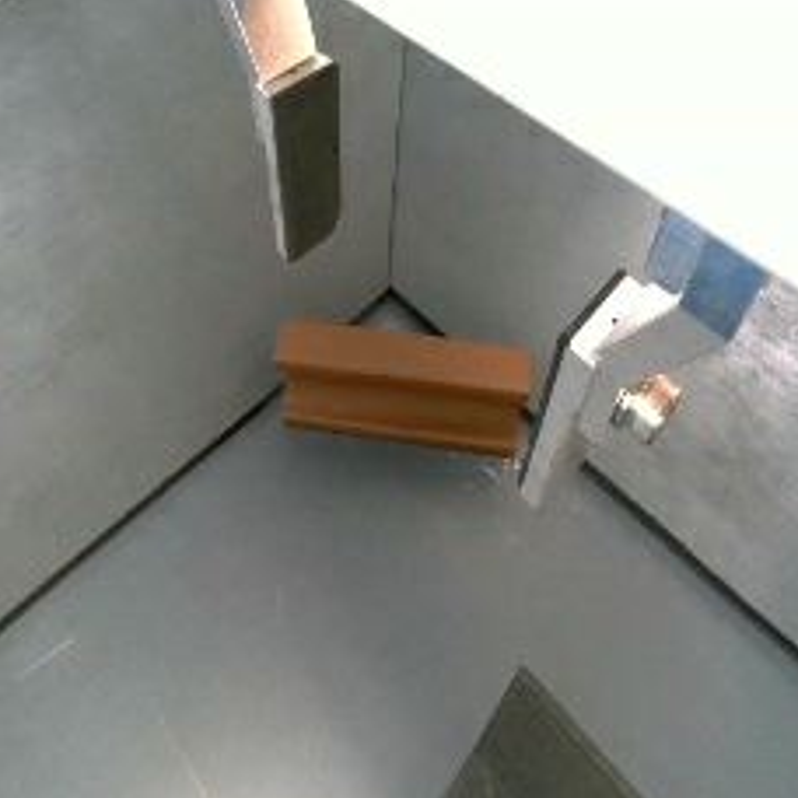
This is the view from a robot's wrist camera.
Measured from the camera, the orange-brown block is 331 millimetres away.
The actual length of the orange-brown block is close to 144 millimetres.
